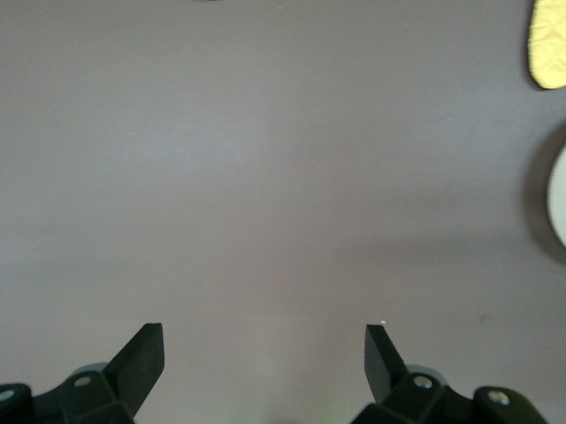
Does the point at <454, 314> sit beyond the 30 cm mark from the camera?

yes

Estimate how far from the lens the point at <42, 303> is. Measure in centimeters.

70.9 cm

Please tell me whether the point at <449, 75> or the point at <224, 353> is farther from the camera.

the point at <224, 353>

